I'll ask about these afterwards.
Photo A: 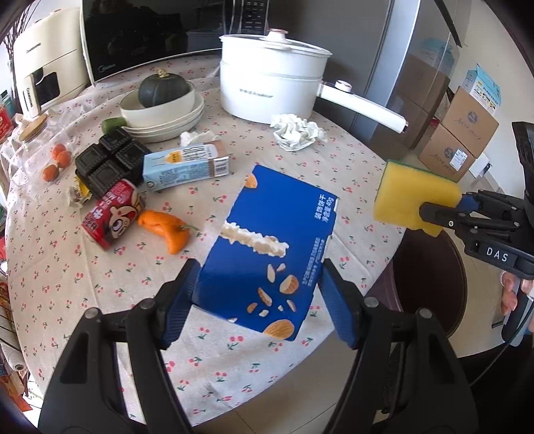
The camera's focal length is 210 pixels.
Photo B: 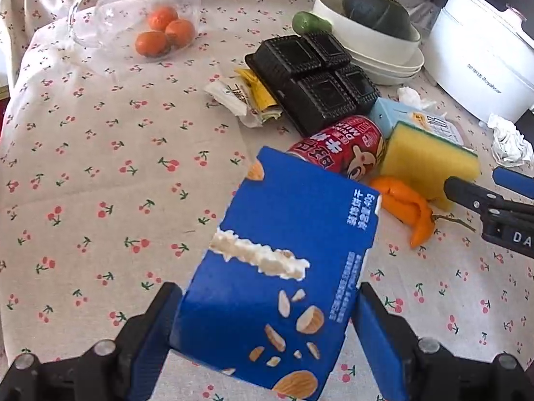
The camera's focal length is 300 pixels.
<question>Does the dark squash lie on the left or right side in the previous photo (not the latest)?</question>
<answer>left</answer>
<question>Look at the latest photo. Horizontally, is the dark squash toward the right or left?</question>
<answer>right</answer>
